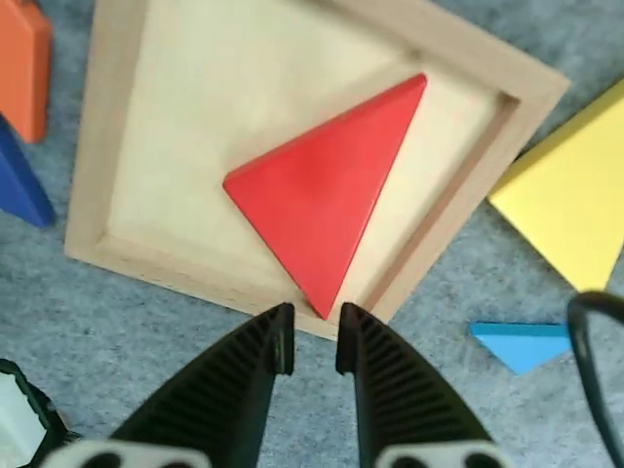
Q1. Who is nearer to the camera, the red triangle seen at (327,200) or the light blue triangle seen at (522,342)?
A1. the red triangle

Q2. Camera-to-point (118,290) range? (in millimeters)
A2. 177 mm

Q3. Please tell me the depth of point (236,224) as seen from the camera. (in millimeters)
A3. 156 mm

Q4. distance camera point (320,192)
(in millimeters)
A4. 139 mm

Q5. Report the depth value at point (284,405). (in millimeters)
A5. 218 mm

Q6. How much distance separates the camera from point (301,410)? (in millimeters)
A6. 221 mm

